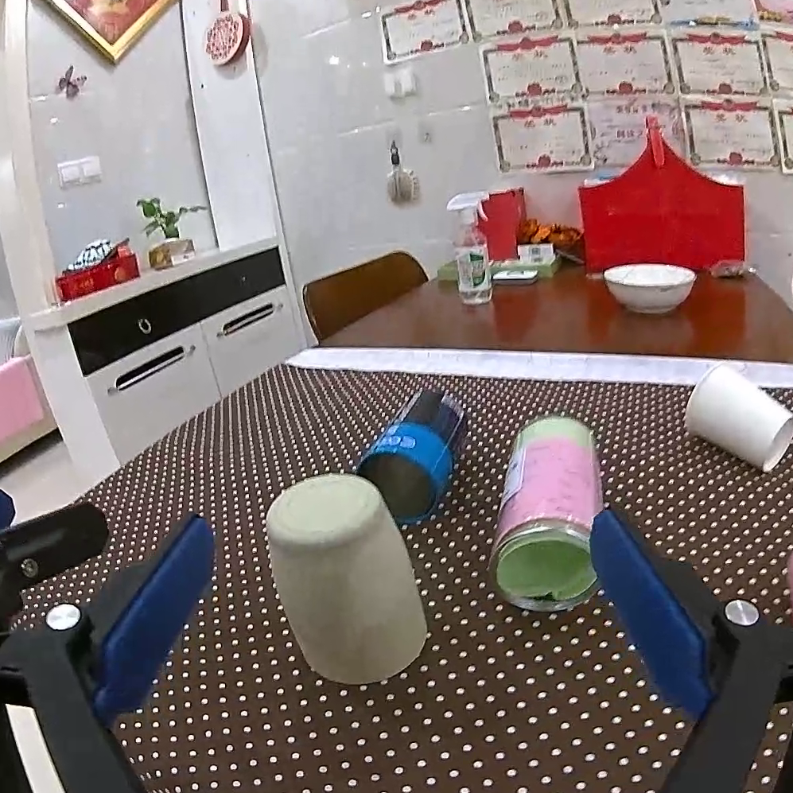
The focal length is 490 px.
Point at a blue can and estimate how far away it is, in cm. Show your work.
Pixel: (410, 462)
Edge pixels: (385, 429), (450, 478)
Size in pixels = √((450 - 385)² + (478 - 429)²) = 81 px
Real size ≈ 6.3 cm
Distance = focal length × real size / size in pixels = 490 × 6.3 / 81 = 38.1 cm
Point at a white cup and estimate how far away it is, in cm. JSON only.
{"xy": [728, 412], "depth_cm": 34.4}
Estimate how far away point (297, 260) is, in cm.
177.7
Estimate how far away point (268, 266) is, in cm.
171.3
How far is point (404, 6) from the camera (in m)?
1.212
